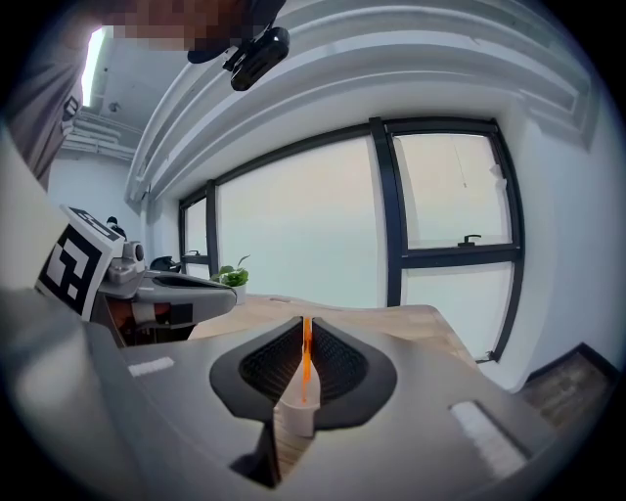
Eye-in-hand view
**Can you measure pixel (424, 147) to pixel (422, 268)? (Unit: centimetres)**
72.2 cm

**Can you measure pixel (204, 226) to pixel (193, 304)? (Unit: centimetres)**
178.7 cm

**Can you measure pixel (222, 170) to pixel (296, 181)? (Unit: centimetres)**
81.1 cm

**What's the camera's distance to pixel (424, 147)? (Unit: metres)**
0.654 m

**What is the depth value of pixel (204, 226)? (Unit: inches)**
57.1 in

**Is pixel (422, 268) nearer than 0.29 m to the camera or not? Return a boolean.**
false

